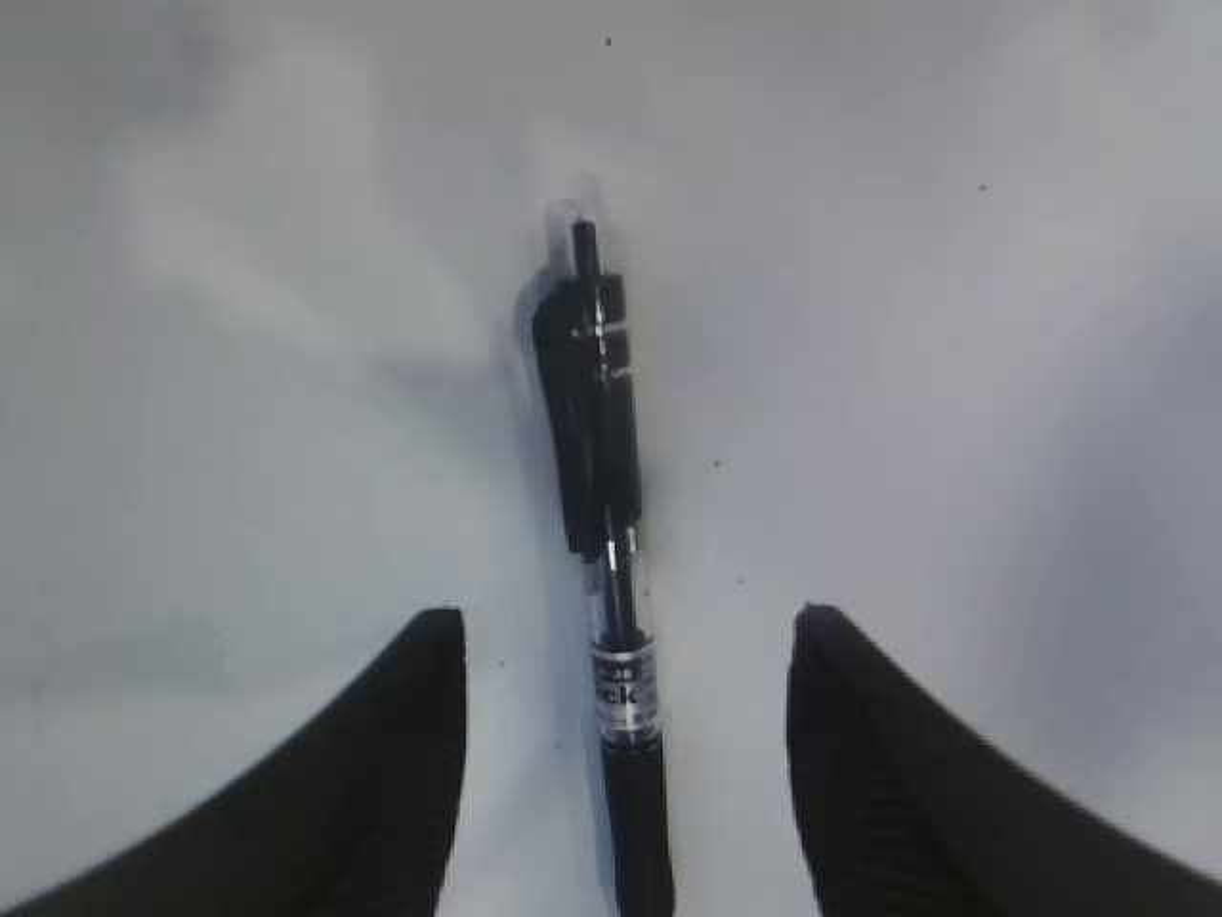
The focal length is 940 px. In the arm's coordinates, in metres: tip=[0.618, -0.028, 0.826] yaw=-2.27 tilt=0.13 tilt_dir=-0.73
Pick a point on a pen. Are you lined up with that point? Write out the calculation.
Pen: pixel (606, 575)
Going straight down, the gripper lands at: (625, 547)
Error right in the image ≈ -0.003 m
Error up in the image ≈ -0.005 m
Image right, in the arm's axes = (cos(yaw), sin(yaw)) = (cos(-2.27), sin(-2.27)) = (-0.644, -0.765)
Image up, in the arm's axes = (-sin(yaw), cos(yaw)) = (0.765, -0.644)
Move = error right · image right + error up · image up = -0.003 · (-0.644, -0.765) + (-0.005) · (0.765, -0.644) = (-0.002, 0.006) m
Goal = tip + move = (0.618, -0.028) + (-0.002, 0.006) = (0.616, -0.022) m
Length of the move = √((-0.002)² + 0.006²) = 0.006 m
Lined up (within 0.02 m)? 0.006 < 0.02, so yes
